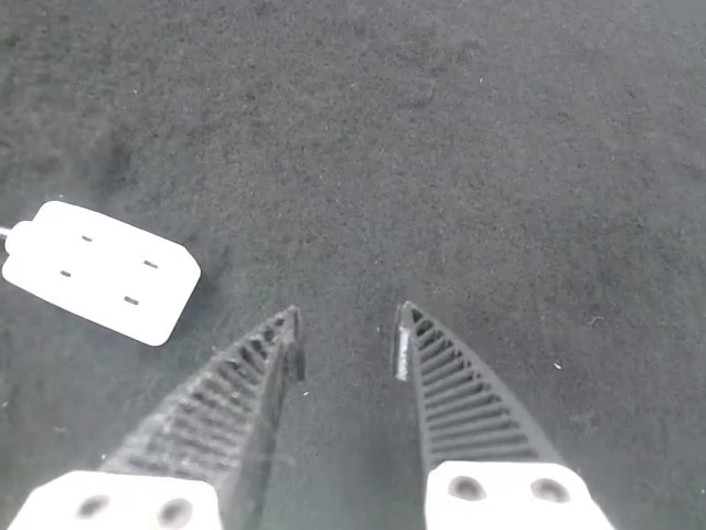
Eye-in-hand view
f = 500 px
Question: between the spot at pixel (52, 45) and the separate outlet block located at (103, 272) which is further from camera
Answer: The spot at pixel (52, 45)

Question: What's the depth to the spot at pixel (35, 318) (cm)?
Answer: 16 centimetres

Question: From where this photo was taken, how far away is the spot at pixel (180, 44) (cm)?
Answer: 20 centimetres

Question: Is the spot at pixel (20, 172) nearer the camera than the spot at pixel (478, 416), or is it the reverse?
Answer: The spot at pixel (478, 416)

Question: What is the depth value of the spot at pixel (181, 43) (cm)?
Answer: 20 centimetres

